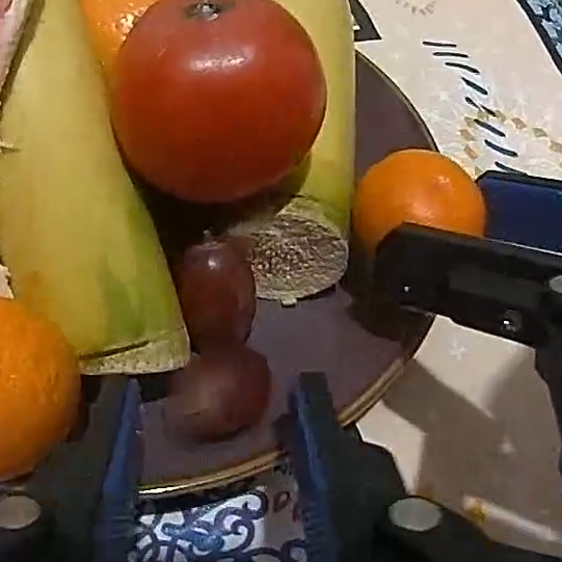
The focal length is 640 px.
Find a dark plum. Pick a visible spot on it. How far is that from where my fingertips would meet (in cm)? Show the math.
Where the fingertips would meet: pixel (217, 396), depth ≈ 13.1 cm
Dark plum: pixel (208, 387), depth ≈ 13.6 cm
Ahead = object depth − fingertip depth = 13.6 − 13.1 = 0.5 cm
Right of the fingertips ≈ -0.2 cm
Down from the fingertips ≈ 0.0 cm
Total distance = √(ahead² + right² + down²) = √(0.5² + (-0.2)² + 0.0²) = 0.5 cm
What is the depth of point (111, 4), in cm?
16.5
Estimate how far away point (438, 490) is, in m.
0.15
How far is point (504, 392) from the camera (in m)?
0.17
